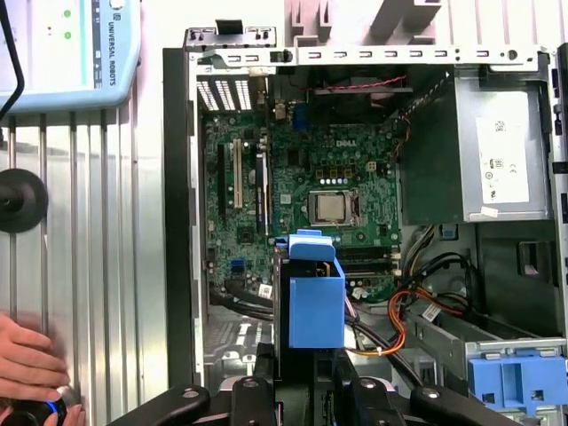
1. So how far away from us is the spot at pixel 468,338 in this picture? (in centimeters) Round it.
38cm.
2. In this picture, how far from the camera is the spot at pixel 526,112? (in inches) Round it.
12in.
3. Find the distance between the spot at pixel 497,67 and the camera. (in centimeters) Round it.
30cm.
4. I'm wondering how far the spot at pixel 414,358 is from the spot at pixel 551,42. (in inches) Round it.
19in.
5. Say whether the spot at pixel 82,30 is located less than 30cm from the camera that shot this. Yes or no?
No.
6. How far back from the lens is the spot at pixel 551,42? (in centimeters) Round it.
49cm.
